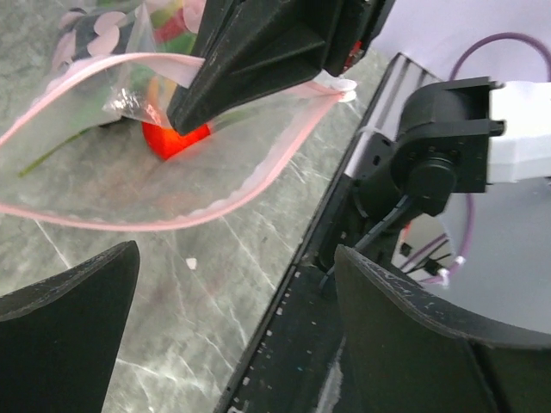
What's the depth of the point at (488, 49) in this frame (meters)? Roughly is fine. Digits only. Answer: 0.52
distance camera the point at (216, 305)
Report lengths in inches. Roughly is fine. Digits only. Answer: 12
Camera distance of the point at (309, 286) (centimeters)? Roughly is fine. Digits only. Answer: 33
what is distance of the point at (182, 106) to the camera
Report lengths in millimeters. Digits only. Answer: 166
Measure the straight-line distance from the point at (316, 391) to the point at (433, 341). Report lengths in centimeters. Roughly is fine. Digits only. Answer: 25
